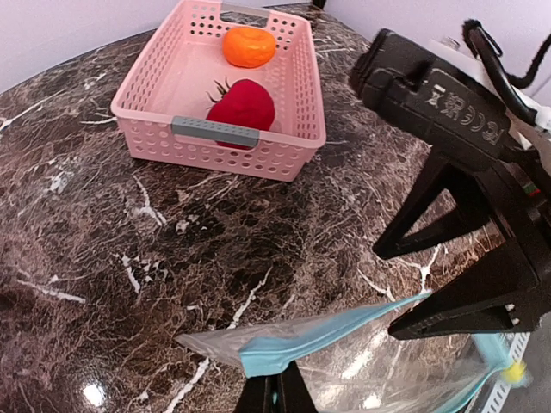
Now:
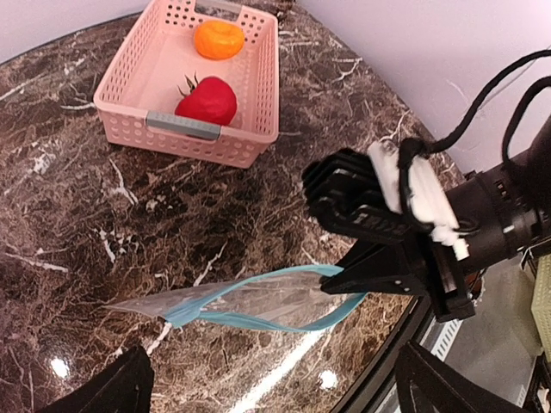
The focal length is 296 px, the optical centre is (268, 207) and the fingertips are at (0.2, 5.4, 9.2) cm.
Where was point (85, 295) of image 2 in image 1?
[105, 330]
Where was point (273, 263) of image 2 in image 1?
[326, 289]
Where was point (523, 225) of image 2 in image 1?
out of view
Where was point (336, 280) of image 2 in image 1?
[413, 316]
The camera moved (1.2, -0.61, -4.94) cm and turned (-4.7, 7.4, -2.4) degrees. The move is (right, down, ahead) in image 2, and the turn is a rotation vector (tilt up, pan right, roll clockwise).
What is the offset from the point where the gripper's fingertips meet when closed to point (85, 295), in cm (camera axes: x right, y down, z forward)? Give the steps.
Match in image 1: (105, 330)
Lens distortion: too large to triangulate
Estimated depth ≈ 25.8 cm
Right of the camera ≈ -19.0 cm
Down from the camera ≈ 9.2 cm
Offset = (right, down, depth) − fingertips = (-19.0, 9.2, 25.8) − (0.2, 5.4, 9.2) = (-19.2, 3.8, 16.6) cm
Is that point where the fingertips would close? no
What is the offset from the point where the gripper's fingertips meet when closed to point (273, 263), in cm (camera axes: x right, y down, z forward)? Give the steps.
Match in image 1: (326, 289)
Lens distortion: too large to triangulate
Estimated depth ≈ 35.1 cm
Right of the camera ≈ 0.6 cm
Down from the camera ≈ 6.8 cm
Offset = (right, down, depth) − fingertips = (0.6, 6.8, 35.1) − (0.2, 5.4, 9.2) = (0.4, 1.4, 25.9) cm
Is that point where the fingertips would close? no
